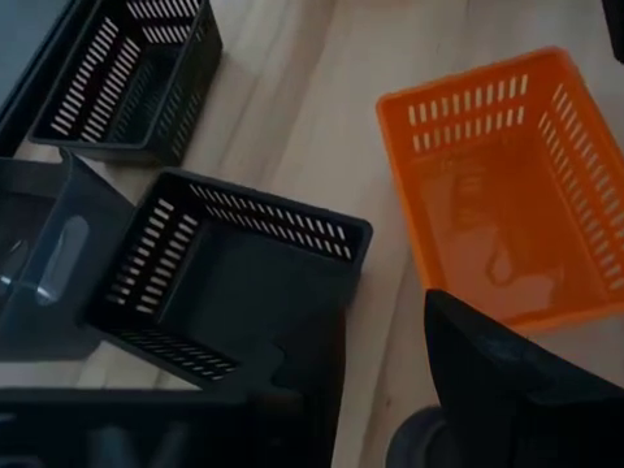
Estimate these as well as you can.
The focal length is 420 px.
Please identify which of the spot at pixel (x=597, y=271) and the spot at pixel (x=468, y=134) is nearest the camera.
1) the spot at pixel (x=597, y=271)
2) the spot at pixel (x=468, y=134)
1)
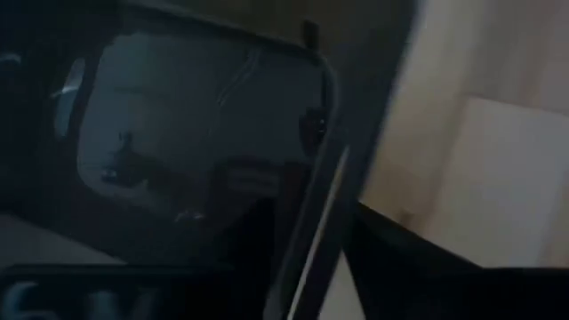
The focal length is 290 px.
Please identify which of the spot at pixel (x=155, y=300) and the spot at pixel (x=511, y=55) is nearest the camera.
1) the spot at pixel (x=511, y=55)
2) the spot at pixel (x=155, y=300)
2)
